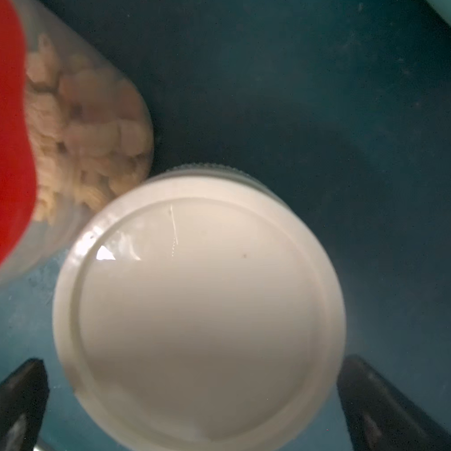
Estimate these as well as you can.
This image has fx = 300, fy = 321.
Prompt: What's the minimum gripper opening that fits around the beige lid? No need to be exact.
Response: 8 cm

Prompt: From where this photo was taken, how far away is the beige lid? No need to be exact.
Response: 8 cm

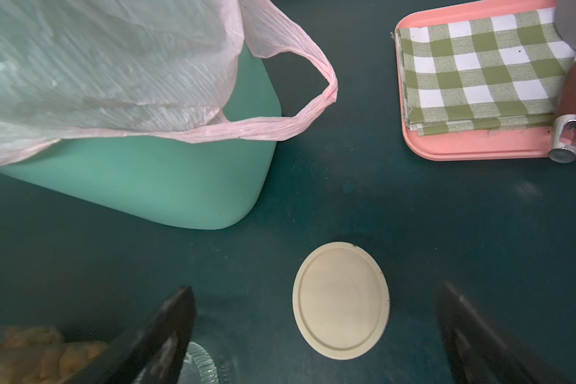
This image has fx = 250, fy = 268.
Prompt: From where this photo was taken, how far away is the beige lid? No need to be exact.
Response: 20 cm

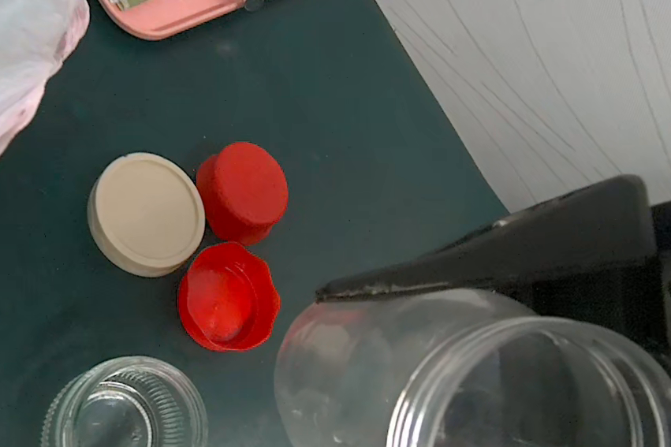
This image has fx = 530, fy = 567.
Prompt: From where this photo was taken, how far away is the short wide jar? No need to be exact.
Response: 34 cm

